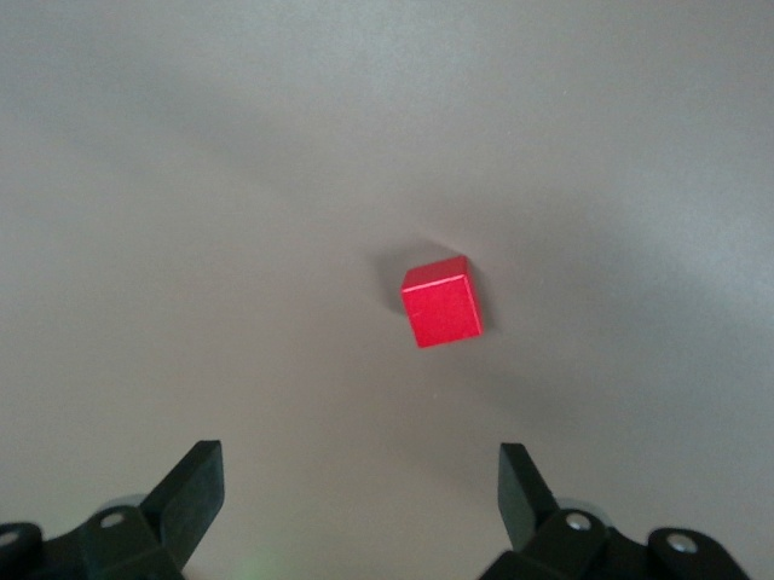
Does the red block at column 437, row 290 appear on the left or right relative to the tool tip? right
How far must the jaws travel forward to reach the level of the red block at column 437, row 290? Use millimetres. 167 mm
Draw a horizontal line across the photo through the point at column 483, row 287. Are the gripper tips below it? yes
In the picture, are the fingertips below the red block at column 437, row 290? yes
